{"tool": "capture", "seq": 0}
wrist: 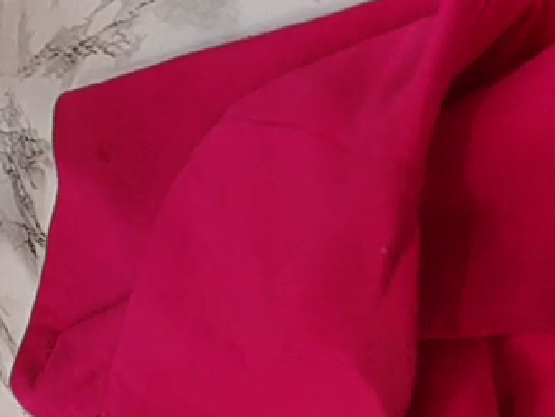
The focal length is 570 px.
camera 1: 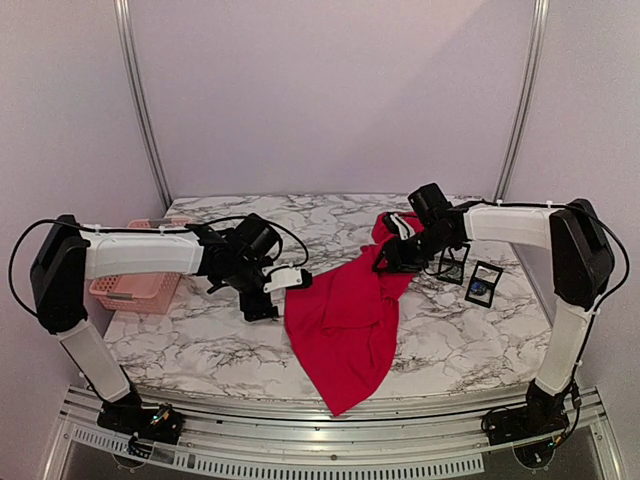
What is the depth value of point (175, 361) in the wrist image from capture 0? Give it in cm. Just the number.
18.3
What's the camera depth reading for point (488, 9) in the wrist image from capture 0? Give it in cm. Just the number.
10.2
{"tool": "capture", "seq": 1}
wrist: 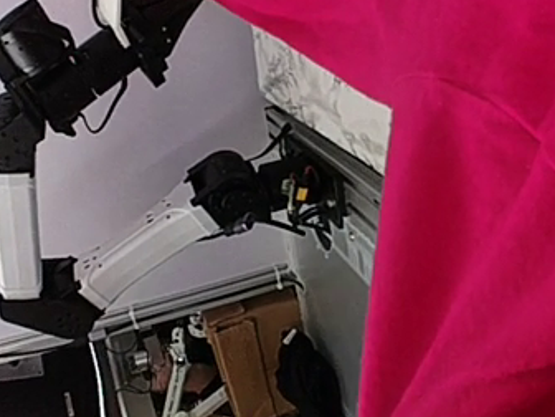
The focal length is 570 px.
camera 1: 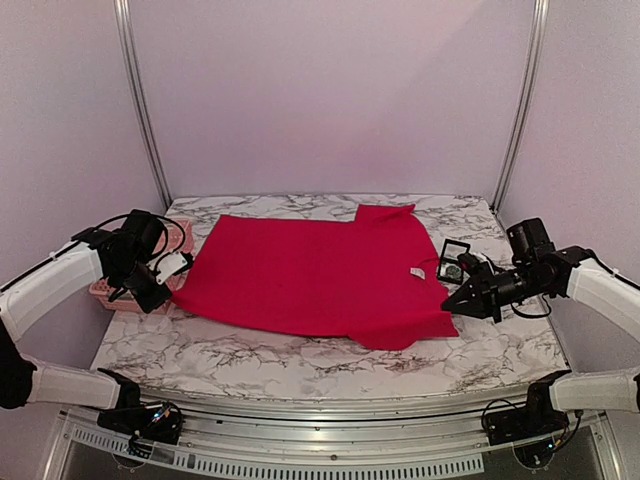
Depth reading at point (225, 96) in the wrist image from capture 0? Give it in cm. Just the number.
19.0
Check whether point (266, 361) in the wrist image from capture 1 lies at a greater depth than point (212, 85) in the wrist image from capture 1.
yep
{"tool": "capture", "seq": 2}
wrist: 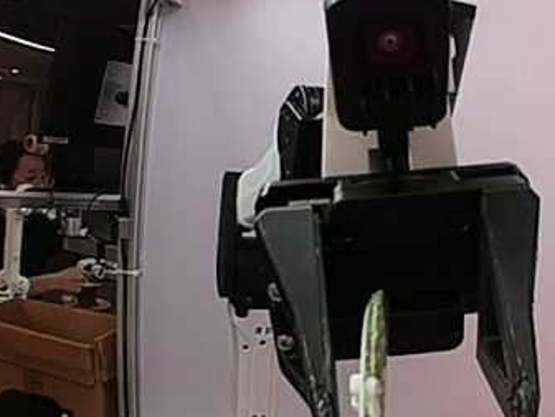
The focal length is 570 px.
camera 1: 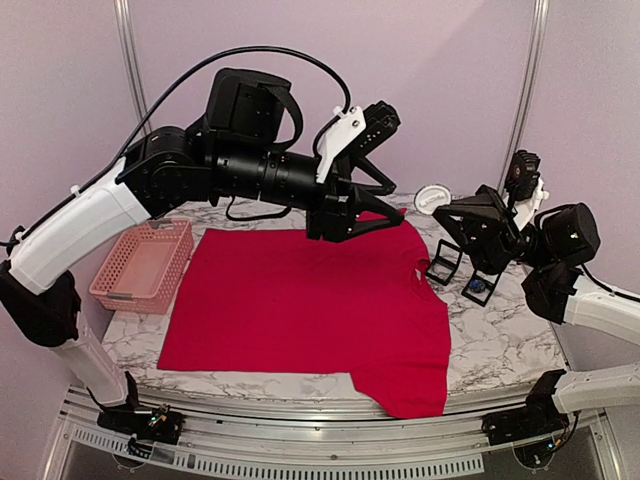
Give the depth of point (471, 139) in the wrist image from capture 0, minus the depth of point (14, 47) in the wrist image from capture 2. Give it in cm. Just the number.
-401.8
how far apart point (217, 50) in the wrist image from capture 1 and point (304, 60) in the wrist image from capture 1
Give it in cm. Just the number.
29.4
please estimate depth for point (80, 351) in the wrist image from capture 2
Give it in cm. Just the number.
86.9
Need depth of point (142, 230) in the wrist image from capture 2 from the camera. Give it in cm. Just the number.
86.6
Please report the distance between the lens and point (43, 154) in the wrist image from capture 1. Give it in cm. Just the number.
82.4
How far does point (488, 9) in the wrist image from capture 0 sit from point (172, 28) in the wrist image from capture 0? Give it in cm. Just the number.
15.1
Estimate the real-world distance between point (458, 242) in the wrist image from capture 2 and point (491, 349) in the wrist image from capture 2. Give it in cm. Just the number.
4.1
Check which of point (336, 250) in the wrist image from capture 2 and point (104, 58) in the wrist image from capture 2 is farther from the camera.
point (104, 58) in the wrist image from capture 2
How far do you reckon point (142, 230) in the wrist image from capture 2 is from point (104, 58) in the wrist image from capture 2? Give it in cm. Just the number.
31.8
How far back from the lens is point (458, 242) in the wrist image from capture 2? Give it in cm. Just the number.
19.3
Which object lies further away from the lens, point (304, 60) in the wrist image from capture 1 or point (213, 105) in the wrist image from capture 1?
point (213, 105) in the wrist image from capture 1
